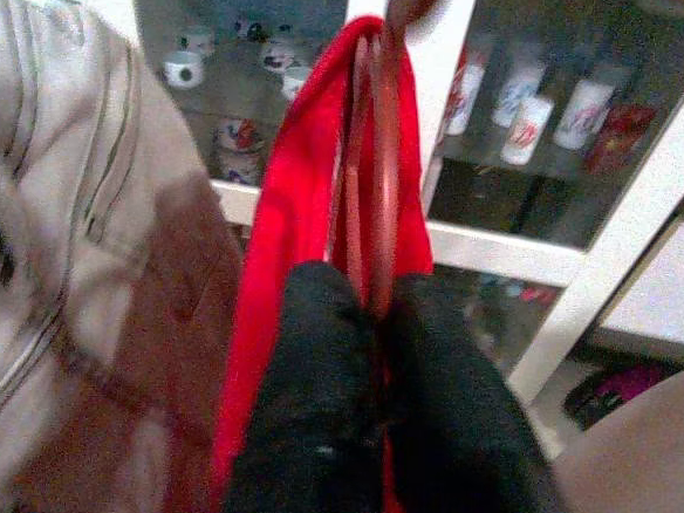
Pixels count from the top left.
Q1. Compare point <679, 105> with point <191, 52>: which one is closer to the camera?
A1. point <679, 105>

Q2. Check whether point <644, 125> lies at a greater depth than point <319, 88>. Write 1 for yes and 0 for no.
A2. 1

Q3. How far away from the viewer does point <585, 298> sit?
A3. 74.7 cm

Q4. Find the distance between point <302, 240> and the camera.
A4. 13.9 cm

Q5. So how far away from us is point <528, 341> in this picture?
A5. 84.8 cm

